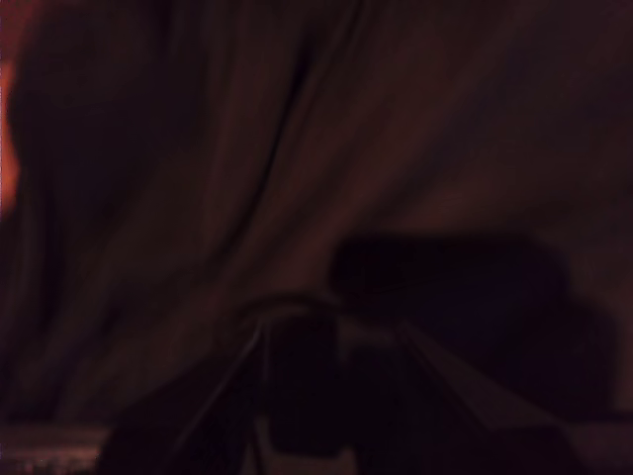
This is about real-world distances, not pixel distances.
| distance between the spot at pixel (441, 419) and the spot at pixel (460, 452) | 0.9 cm |
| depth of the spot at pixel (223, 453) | 9.5 cm |
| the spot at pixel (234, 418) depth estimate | 10.1 cm |
